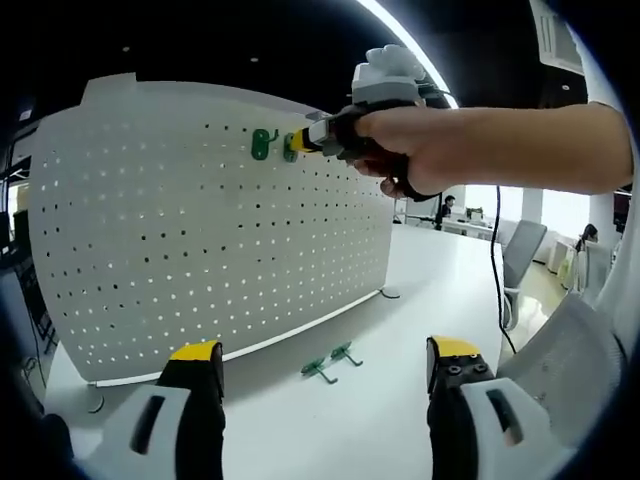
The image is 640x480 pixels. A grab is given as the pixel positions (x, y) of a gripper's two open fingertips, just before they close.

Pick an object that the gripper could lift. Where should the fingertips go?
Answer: [[310, 358], [314, 380]]

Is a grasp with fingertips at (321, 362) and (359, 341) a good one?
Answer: No

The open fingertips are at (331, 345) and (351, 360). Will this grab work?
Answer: Yes

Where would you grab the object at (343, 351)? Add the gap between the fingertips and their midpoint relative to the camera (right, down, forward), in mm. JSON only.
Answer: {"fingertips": [[332, 343], [351, 361]], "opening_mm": 52, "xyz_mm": [32, 179, 318]}

